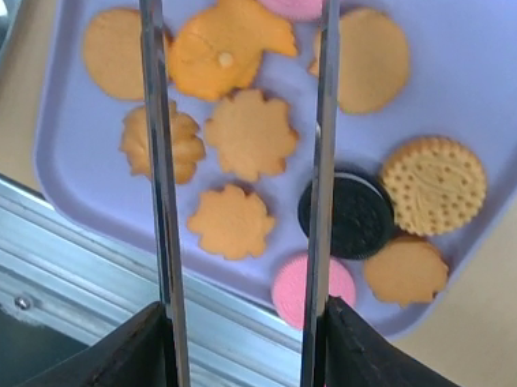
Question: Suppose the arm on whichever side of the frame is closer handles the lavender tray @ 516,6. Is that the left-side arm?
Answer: No

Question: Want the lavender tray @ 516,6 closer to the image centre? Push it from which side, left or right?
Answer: Right

